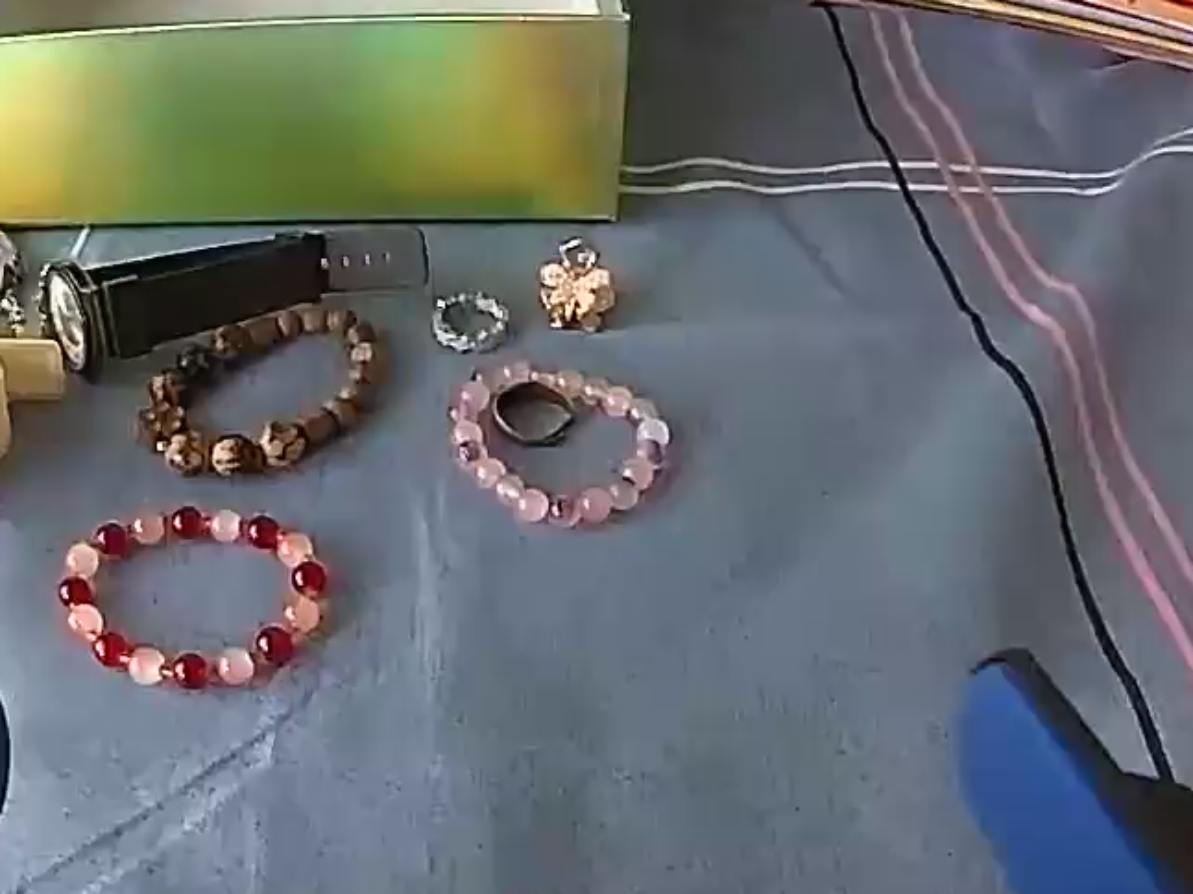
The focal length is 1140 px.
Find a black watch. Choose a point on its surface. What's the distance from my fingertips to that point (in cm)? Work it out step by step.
Where the fingertips would meet: at (497, 658), depth ≈ 12.9 cm
Black watch: at (130, 305), depth ≈ 29.8 cm
Forward = object depth − fingertip depth = 29.8 − 12.9 = 16.9 cm
Right of the fingertips ≈ -9.8 cm
Down from the fingertips ≈ -4.7 cm
Distance = √(forward² + right² + down²) = √(16.9² + (-9.8)² + (-4.7)²) = 20.1 cm
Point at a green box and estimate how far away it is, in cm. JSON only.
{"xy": [283, 39], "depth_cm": 32.7}
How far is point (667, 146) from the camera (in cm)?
40.9
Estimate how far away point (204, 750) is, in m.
0.22
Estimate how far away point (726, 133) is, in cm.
41.6
